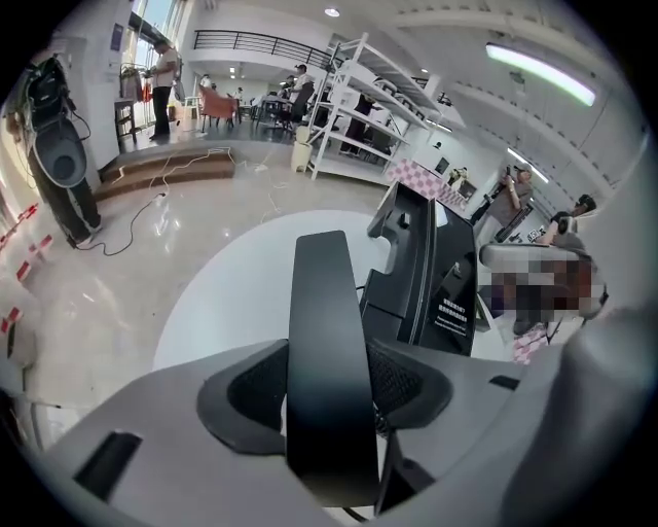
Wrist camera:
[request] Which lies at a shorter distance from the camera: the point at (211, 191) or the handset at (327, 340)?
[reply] the handset at (327, 340)
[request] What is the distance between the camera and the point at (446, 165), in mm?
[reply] 1162 mm
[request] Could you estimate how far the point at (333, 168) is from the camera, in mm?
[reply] 2071 mm
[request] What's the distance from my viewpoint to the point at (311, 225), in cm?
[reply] 22 cm
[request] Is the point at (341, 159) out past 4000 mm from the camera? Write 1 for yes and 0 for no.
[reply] 0
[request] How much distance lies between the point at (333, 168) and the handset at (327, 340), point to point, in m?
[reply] 2.49 m
